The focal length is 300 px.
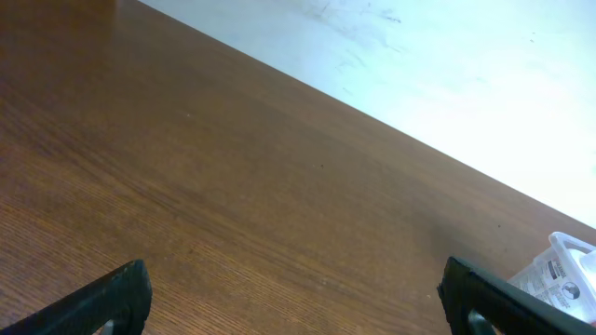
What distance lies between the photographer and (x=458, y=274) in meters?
0.09

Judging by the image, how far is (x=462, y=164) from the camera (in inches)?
23.29

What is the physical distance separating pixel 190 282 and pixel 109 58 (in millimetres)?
365

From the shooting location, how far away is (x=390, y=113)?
59.1cm

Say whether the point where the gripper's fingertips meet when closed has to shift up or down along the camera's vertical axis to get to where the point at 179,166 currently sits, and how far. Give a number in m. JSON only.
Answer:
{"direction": "up", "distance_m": 0.036}

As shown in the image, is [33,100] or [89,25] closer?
[33,100]

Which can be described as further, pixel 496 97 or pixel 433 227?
pixel 496 97

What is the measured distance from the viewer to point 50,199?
0.24 m

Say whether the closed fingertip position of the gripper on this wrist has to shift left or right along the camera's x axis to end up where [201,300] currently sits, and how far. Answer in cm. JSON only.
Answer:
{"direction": "left", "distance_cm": 7.2}

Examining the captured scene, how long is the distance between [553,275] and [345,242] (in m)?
0.19

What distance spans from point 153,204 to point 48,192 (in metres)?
0.08

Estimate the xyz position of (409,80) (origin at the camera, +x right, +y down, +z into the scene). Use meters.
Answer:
(0.202, -0.161, 0.551)

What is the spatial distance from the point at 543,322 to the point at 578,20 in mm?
584

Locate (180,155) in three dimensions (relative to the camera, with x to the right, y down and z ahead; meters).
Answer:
(-0.131, -0.014, 0.332)

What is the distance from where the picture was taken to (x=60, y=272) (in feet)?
0.68

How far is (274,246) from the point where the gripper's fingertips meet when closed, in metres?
0.20

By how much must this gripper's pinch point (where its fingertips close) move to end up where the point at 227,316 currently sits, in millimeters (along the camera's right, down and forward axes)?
(-52, 77, 129)

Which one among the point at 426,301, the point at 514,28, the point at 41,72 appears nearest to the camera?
the point at 426,301

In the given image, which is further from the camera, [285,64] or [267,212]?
[285,64]

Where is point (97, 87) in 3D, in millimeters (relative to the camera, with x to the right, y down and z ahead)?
(-248, -99, 369)

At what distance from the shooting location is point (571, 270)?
26.0 cm

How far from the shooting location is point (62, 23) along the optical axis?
45.1 cm

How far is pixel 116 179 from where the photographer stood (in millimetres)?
279

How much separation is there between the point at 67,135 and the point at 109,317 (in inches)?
11.62

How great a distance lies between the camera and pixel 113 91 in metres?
0.37

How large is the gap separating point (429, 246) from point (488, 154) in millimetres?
313

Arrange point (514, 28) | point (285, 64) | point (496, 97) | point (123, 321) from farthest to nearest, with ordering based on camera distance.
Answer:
1. point (285, 64)
2. point (496, 97)
3. point (514, 28)
4. point (123, 321)
